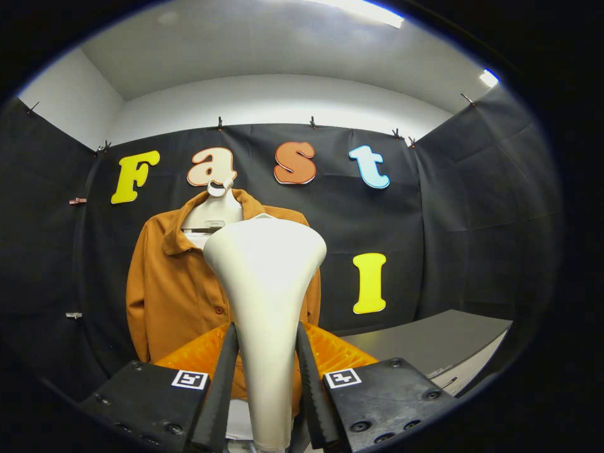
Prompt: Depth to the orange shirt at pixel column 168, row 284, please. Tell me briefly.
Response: Maybe 0.341 m.

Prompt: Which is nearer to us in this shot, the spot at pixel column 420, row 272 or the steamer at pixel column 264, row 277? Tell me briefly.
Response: The steamer at pixel column 264, row 277 is nearer the lens.

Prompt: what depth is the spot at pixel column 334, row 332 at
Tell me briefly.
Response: Approximately 0.804 m.

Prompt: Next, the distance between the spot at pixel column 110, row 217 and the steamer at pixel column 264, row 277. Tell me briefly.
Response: I'd say 1.055 m.

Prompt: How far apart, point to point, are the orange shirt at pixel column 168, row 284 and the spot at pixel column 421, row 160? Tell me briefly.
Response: roughly 1.449 m

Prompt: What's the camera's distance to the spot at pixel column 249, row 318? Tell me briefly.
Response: Roughly 0.111 m.

